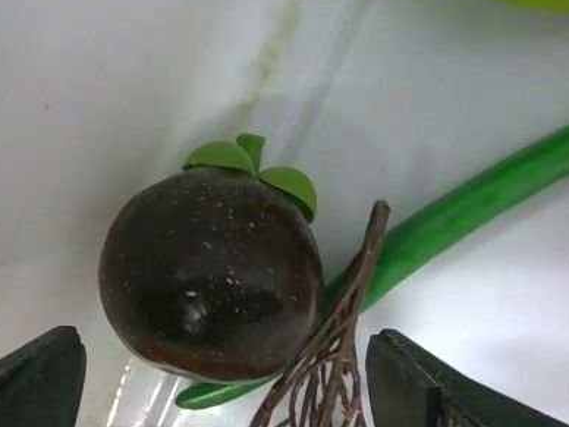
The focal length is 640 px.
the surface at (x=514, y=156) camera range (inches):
8
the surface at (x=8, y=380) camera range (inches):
4
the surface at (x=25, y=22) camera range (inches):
4
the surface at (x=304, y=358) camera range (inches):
7
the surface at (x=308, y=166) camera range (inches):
8
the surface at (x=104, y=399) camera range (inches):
9
